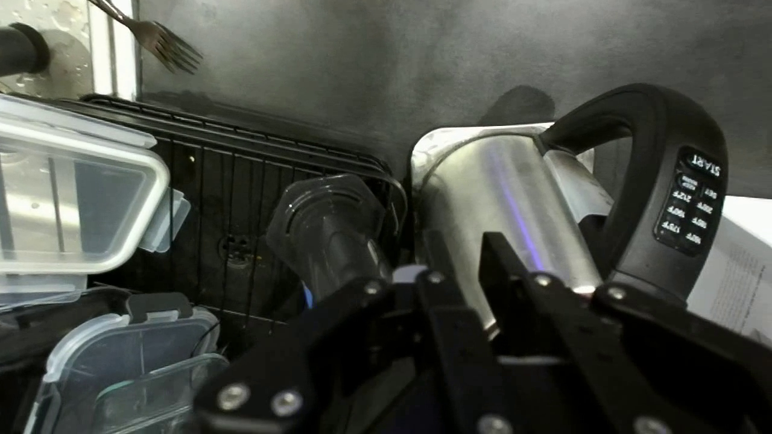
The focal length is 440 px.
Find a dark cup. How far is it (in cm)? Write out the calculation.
Position in the image: (332, 222)
Opposite edges: (275, 254), (383, 213)
Size in the image = √((383 − 275)² + (254 − 213)²) = 116 px
Real size ≈ 9.8 cm
Distance = focal length × real size / size in the image = 440 × 9.8 / 116 = 37.2 cm
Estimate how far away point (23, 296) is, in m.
0.374
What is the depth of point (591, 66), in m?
0.378
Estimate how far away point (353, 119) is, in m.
0.412
